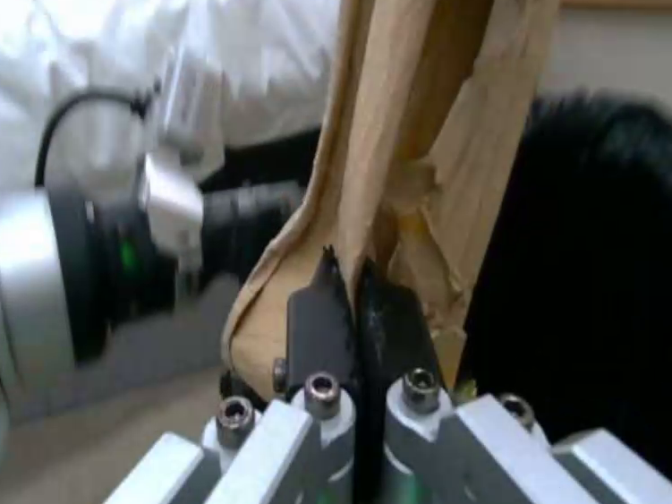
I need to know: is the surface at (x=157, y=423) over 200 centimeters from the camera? No
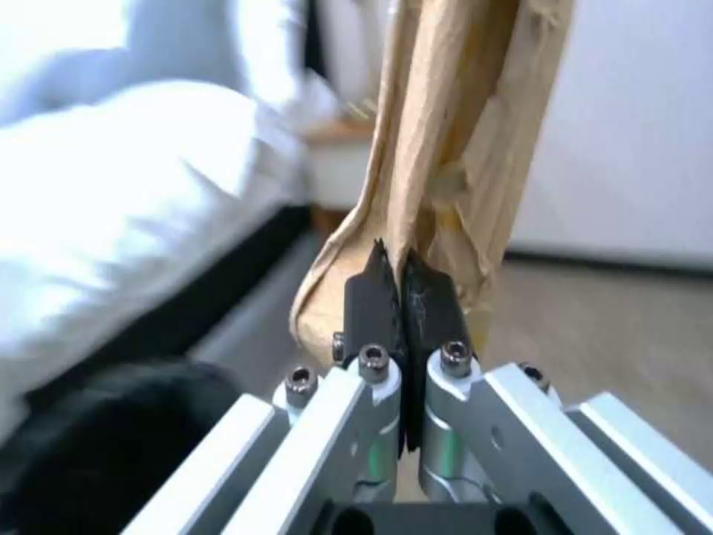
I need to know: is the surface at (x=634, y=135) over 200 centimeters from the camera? No
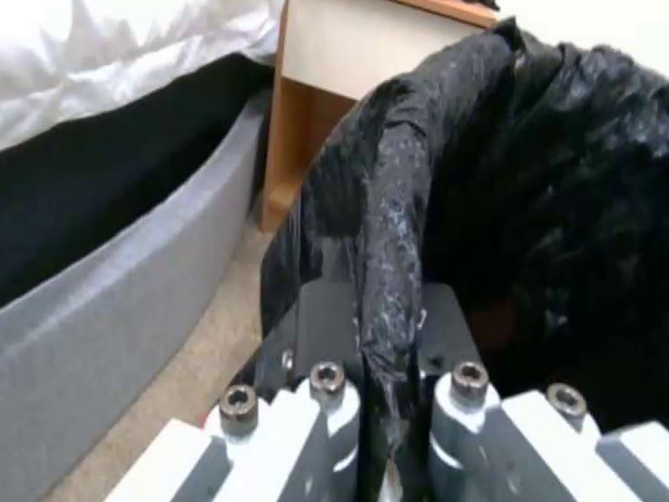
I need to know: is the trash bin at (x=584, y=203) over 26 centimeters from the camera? No
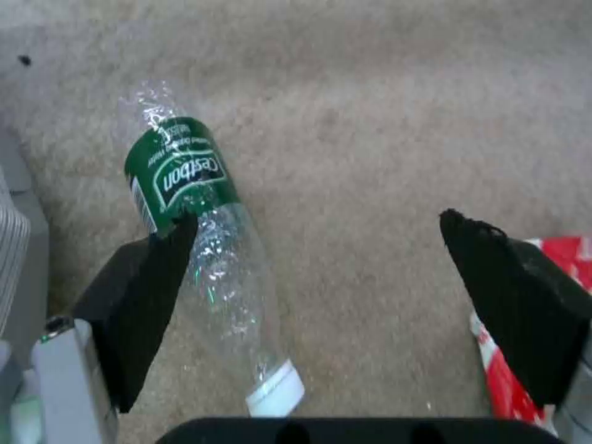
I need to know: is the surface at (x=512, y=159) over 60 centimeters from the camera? No
